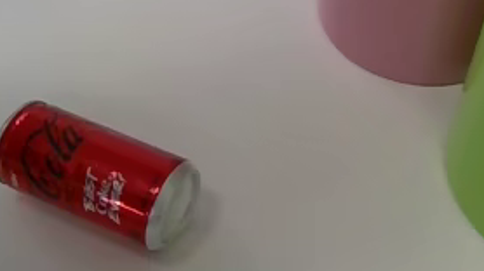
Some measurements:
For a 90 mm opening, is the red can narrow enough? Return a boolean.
true

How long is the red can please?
Around 114 mm long.

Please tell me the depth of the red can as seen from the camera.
348 mm.

